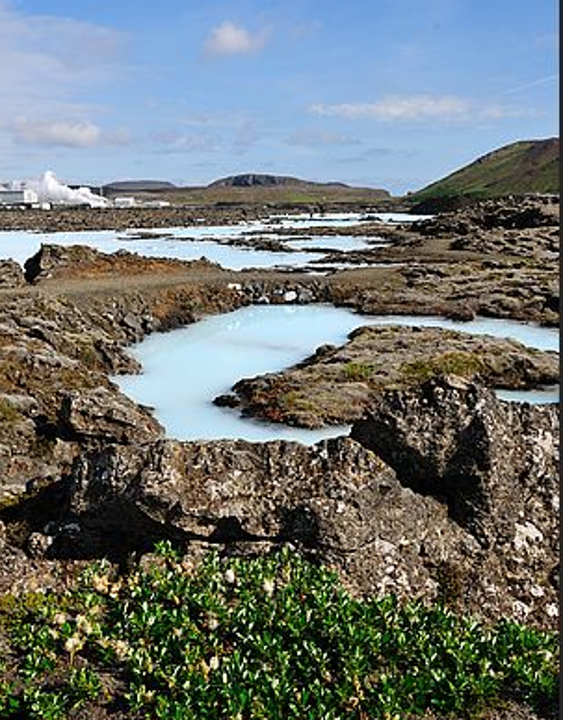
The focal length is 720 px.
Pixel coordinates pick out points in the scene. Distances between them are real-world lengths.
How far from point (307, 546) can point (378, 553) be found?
3.73 feet

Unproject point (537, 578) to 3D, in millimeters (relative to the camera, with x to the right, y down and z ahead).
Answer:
(4249, 3632, 12014)

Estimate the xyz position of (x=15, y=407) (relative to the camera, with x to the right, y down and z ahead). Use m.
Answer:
(-9.53, 1.71, 25.37)

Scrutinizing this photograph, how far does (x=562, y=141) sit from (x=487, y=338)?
37012 mm

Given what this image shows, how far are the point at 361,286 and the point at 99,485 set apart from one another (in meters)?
55.0

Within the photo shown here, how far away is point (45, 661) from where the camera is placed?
8641mm

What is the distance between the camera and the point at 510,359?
38612 mm

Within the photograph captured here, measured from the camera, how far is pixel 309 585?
10510 mm

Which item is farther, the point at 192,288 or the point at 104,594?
the point at 192,288

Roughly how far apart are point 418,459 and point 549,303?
159 ft

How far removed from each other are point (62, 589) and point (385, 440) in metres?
6.14

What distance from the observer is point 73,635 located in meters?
9.14

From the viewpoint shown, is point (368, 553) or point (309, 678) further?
point (368, 553)

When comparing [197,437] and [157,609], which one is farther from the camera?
[197,437]

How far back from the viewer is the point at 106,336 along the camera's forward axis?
142 ft

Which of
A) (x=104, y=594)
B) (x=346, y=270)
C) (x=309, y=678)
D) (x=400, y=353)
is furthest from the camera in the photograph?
(x=346, y=270)

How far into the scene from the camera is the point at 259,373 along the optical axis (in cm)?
3885

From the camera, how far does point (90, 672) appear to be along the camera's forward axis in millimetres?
8475

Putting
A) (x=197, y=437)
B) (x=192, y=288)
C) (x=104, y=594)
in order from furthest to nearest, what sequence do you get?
(x=192, y=288) → (x=197, y=437) → (x=104, y=594)

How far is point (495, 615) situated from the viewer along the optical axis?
11.2 metres

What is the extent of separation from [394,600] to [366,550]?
1154 millimetres

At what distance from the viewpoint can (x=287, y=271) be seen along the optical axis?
75.4m

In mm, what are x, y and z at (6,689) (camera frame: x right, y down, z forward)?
(-3214, 3856, 8180)
